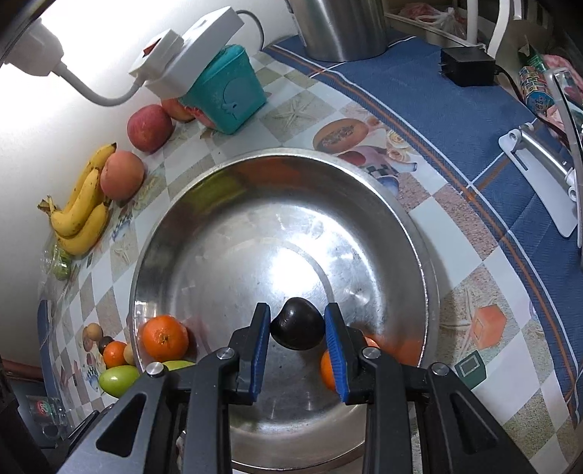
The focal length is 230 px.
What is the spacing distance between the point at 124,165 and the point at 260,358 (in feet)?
0.995

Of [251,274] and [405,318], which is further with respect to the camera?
[251,274]

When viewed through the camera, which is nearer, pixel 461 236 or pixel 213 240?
pixel 461 236

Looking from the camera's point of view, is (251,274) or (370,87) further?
(370,87)

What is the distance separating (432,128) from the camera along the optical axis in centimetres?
16.6

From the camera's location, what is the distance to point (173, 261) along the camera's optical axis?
194mm

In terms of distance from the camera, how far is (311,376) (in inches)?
5.31

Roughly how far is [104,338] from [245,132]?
0.976 ft

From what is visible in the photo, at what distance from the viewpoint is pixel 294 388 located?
5.32 inches

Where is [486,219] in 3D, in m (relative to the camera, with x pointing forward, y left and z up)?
(0.127, -0.144, 0.016)

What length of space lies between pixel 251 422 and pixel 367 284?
13.5cm

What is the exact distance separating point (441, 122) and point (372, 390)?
222 mm

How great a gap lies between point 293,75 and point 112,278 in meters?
0.357

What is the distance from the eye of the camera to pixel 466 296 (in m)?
0.117

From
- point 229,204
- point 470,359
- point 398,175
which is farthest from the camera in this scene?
point 229,204

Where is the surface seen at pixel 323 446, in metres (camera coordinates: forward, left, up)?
(0.098, -0.019, -0.127)

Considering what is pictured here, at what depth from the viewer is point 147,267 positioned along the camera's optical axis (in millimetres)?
181

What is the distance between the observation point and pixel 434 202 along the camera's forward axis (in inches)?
5.72

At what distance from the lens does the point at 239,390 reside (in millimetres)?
61

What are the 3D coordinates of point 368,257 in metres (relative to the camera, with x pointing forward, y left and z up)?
(0.147, -0.051, -0.013)

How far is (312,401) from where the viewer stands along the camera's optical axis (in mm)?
128

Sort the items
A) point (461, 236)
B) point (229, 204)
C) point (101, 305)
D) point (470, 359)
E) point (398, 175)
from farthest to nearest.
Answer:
1. point (101, 305)
2. point (229, 204)
3. point (398, 175)
4. point (461, 236)
5. point (470, 359)

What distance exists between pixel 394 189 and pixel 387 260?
0.193 ft
